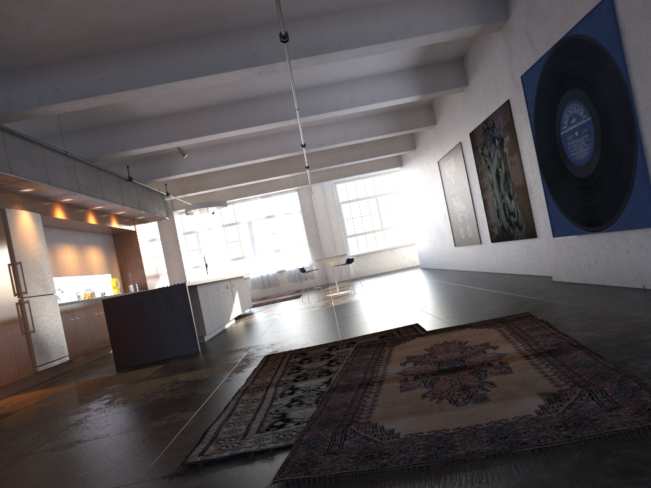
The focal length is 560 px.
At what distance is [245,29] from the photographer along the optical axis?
7.15 meters

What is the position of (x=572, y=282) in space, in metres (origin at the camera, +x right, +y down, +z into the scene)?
(2.77, 0.32, 6.98)

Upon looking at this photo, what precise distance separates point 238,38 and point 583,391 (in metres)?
6.19

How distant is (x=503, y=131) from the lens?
29.2ft

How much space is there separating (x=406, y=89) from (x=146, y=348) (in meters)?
6.22

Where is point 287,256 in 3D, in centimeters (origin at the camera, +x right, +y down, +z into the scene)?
(-236, 0, 2128)

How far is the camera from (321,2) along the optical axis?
686cm

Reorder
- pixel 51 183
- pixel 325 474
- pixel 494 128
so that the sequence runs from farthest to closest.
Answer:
pixel 494 128 → pixel 51 183 → pixel 325 474

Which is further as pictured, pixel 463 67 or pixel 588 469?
pixel 463 67

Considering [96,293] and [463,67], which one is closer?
[463,67]

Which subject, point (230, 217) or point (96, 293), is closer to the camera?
point (96, 293)

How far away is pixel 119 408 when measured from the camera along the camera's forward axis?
15.5 feet

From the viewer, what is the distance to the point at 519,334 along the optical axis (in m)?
4.29

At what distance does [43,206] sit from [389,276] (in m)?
11.0

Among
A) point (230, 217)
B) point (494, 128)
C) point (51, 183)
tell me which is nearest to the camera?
point (51, 183)

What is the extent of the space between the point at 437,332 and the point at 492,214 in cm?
559

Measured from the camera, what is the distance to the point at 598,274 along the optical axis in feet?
20.6

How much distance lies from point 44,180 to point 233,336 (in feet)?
11.5

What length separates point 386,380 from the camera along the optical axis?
11.9 feet

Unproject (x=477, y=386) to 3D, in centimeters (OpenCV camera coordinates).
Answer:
(70, 71, 307)

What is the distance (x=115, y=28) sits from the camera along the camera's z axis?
21.2 feet

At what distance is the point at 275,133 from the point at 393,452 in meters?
11.3

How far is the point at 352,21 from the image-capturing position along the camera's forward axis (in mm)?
7211
